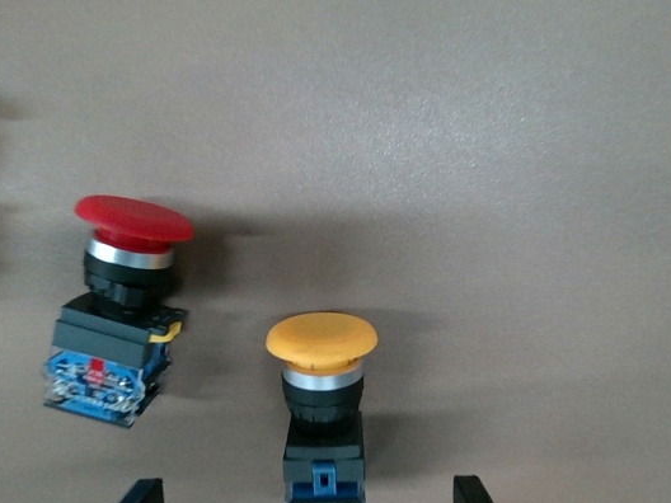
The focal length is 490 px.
Down or up: in the picture, where is the red button compared with the yellow cap at pixel (319, 343)?
Answer:
up
to avoid bumping into the red button, should the gripper go left or right?
Answer:
right
Taking the yellow cap at pixel (319, 343) as reference, does the red button lie to the right or left of it in the picture?
Answer:
left
